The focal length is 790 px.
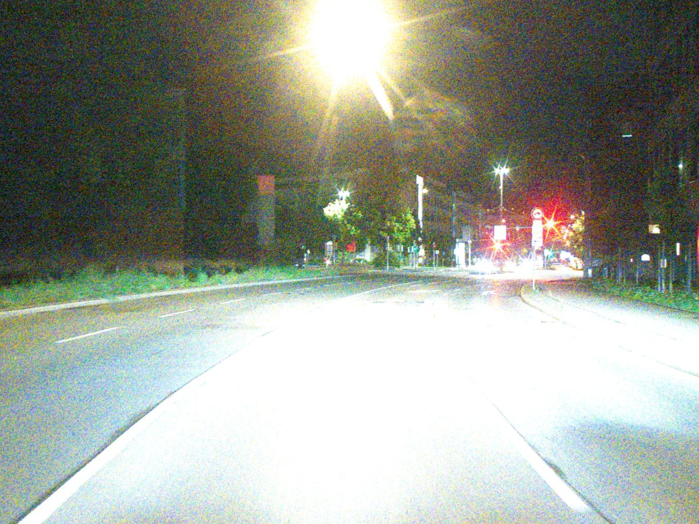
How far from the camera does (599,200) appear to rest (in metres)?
65.0

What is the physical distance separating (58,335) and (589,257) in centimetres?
5582

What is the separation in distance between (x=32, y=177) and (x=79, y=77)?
4765 mm

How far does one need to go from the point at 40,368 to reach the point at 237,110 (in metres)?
48.1

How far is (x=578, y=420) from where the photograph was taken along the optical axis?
783 centimetres

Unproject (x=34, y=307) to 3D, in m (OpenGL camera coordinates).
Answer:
(-8.09, -1.11, -20.09)

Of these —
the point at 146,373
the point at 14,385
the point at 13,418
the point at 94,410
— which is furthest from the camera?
the point at 146,373

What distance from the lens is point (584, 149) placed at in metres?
65.3

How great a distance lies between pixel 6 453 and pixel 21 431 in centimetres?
75

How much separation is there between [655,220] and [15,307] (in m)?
23.1

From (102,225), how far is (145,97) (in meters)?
8.80

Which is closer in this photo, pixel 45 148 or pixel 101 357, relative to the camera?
pixel 101 357

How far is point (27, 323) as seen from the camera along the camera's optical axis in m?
16.8

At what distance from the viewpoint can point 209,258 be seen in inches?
2302

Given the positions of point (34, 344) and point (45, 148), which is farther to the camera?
point (45, 148)

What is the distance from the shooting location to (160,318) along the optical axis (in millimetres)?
18907

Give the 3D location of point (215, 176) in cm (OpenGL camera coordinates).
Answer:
(-977, 592, -5739)

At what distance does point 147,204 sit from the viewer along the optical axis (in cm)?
4752

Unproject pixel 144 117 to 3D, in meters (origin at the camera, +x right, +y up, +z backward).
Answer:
(-9.74, 6.55, -37.36)

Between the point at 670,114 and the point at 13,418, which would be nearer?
the point at 13,418

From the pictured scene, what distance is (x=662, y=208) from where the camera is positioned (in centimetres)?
3014

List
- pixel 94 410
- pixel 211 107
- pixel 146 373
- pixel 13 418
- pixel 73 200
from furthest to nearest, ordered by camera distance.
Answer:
pixel 211 107, pixel 73 200, pixel 146 373, pixel 94 410, pixel 13 418

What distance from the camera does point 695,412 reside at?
838 cm
